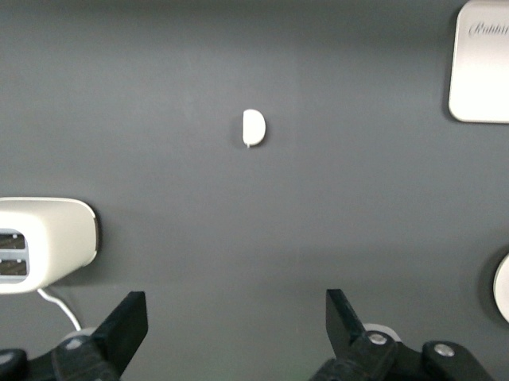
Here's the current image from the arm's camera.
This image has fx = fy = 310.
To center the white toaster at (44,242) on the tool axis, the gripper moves 321 millimetres left and 41 millimetres down.
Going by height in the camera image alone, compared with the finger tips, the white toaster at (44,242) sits higher.
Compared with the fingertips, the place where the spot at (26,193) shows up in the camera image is higher.
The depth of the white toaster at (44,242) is 475 millimetres.
